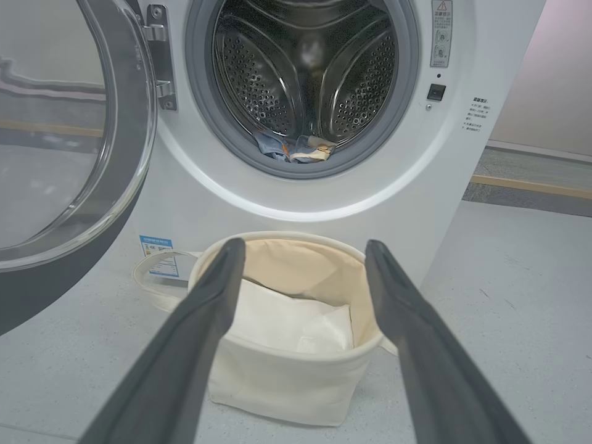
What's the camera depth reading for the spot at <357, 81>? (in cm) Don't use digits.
seventy-five centimetres

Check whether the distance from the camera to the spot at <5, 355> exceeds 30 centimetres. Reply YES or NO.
YES

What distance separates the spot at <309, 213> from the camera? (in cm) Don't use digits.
fifty-seven centimetres

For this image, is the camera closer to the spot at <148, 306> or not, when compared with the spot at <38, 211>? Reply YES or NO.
NO

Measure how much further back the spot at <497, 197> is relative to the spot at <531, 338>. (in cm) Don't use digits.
fifty centimetres

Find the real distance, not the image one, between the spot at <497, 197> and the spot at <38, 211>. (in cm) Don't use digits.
one hundred thirty-eight centimetres

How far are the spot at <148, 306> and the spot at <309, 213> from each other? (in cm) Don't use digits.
forty-one centimetres

